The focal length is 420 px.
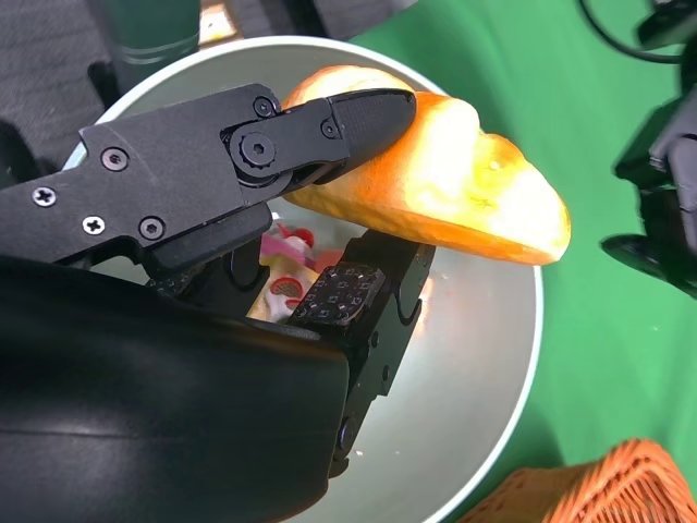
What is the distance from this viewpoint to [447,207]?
121mm

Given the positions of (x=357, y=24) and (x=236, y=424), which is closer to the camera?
(x=236, y=424)

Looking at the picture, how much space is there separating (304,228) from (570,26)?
0.993 ft

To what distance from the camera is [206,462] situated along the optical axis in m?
0.074

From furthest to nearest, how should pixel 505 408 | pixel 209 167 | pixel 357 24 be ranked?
1. pixel 357 24
2. pixel 505 408
3. pixel 209 167

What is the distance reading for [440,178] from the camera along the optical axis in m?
0.120

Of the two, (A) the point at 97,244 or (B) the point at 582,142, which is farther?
(B) the point at 582,142

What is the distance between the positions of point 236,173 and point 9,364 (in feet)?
0.194

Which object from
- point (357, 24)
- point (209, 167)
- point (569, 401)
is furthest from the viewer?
point (357, 24)

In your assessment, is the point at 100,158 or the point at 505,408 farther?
the point at 505,408

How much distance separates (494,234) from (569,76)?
310mm

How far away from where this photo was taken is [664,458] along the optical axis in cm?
25.4

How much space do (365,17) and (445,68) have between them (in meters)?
0.841

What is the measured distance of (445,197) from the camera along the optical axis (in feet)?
0.394

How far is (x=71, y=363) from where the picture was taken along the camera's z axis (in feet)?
0.203

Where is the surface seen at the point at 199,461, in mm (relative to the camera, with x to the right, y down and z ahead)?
(-27, 35, 73)

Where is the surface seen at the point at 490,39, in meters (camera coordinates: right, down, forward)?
(0.106, -0.172, 0.327)

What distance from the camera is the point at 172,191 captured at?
0.300 ft

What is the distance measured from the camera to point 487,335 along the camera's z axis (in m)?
0.237

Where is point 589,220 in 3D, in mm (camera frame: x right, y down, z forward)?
(197, -33, 351)

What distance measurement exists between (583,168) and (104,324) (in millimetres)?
379

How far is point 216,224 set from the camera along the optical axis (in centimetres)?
9.9

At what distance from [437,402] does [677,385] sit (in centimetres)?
27.8
